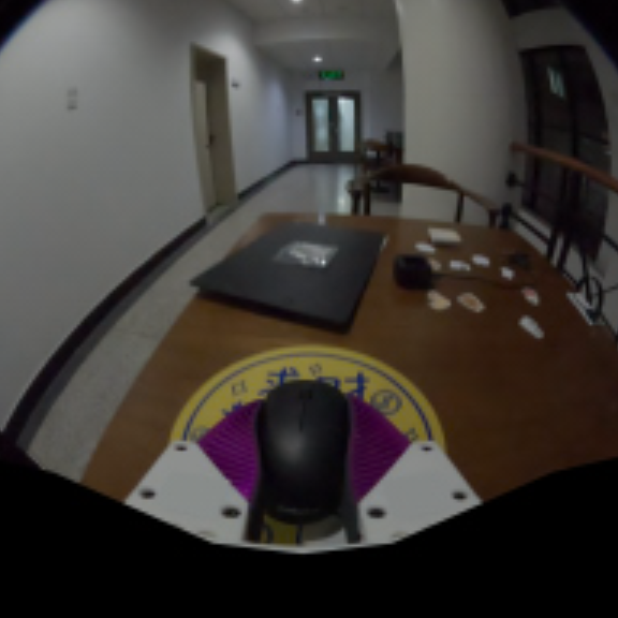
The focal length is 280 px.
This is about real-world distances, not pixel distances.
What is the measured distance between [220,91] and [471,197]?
10.319 feet

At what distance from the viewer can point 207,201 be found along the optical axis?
316.4 centimetres

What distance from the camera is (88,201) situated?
4.027 feet

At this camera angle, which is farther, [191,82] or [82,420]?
[191,82]

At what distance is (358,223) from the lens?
0.604 metres

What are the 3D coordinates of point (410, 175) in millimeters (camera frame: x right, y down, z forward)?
(486, -629, 1170)

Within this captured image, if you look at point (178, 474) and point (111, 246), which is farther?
point (111, 246)

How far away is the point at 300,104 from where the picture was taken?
5.191 metres

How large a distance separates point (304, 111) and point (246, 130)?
2.856 metres

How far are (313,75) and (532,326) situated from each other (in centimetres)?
687.4

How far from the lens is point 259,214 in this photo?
3.106 m

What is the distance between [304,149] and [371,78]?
2450 mm

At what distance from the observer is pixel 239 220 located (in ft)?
9.704

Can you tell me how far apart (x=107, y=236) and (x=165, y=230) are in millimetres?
698

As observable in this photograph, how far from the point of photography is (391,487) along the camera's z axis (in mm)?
76

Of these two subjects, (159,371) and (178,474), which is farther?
(159,371)

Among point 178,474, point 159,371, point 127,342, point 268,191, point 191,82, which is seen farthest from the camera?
point 268,191

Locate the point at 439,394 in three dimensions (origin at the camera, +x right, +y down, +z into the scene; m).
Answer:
(0.121, 0.080, 0.234)

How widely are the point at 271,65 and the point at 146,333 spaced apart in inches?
201.08

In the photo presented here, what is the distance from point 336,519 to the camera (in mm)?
148

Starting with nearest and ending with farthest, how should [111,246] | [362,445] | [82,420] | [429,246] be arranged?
[362,445] → [429,246] → [82,420] → [111,246]

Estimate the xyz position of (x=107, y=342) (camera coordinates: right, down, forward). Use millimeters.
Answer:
(-1205, 216, 1366)

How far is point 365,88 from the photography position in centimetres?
476.6
